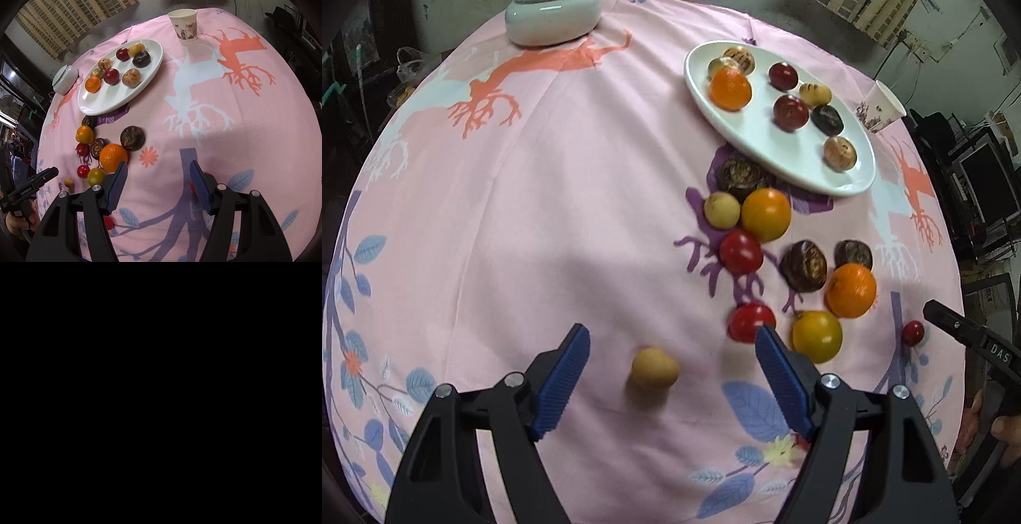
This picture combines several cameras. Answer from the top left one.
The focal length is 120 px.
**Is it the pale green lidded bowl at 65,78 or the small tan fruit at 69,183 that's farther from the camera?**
The pale green lidded bowl

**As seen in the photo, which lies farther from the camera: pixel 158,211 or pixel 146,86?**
Pixel 146,86

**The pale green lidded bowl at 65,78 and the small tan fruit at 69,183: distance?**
40.6 cm

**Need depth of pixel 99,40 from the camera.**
77.8 cm

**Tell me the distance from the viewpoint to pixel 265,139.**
13.2 cm

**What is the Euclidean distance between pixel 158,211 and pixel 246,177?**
13.5 cm

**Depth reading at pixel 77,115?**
30.4 cm

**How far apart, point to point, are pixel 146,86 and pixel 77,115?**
22.7 cm

